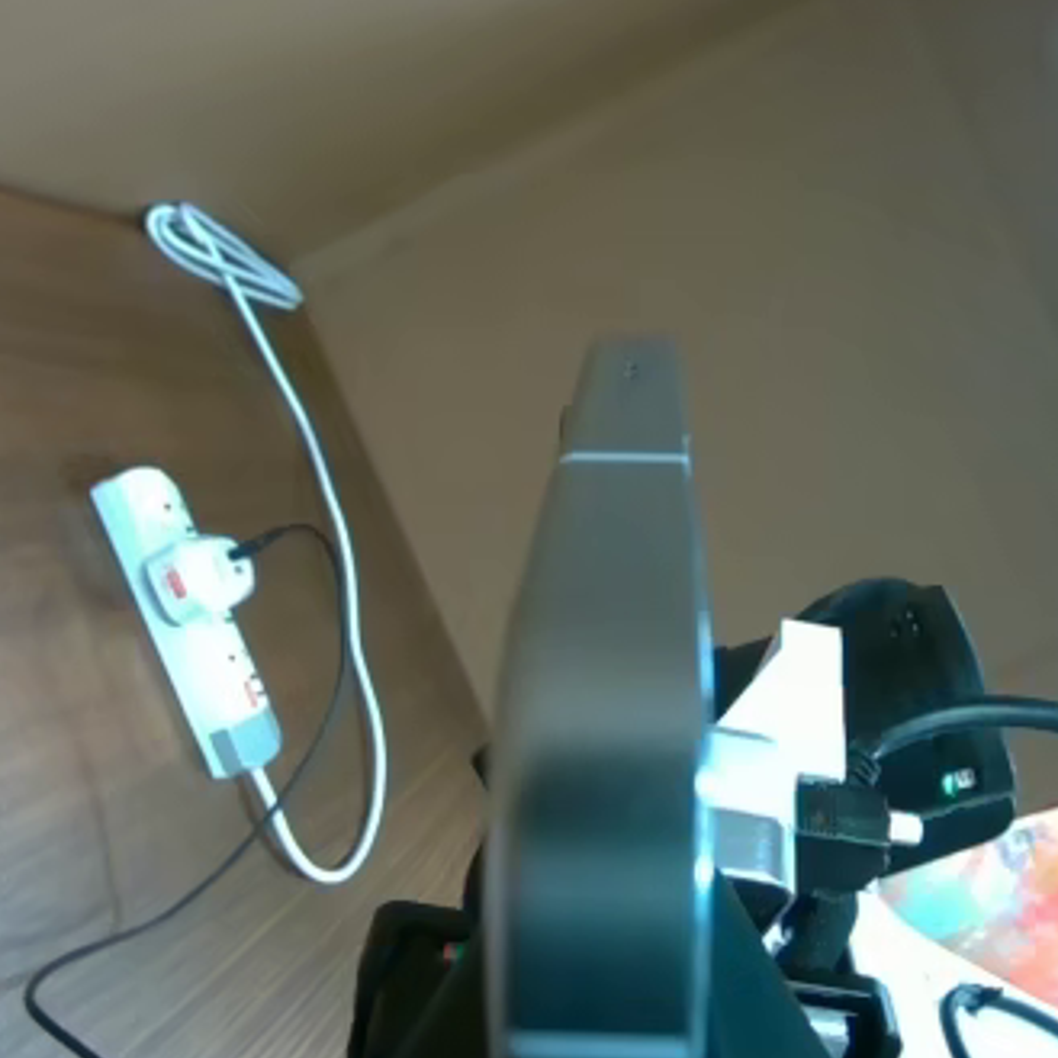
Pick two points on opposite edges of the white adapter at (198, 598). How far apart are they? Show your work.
True size ≈ 20.4 cm
Edge pixels: (143, 467), (267, 760)
Apparent size = sqrt((267 - 143)^2 + (760 - 467)^2) = 318 px
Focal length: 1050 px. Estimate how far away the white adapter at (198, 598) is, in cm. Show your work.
Depth = focal length * true size / apparent size = 1050 * 20.4 / 318 = 67.4 cm
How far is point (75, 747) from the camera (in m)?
0.559
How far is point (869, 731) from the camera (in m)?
0.235
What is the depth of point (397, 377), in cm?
103.9
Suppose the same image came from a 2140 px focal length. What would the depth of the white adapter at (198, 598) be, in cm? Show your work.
Depth = focal length * true size / apparent size = 2140 * 20.4 / 318 = 137.3 cm
